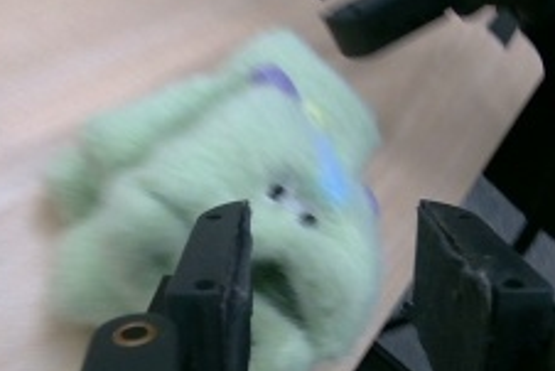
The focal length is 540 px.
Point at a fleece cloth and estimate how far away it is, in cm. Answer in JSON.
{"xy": [259, 133], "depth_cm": 13.6}
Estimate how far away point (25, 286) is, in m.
0.142
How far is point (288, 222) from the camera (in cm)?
12.9
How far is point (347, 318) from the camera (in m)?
0.135
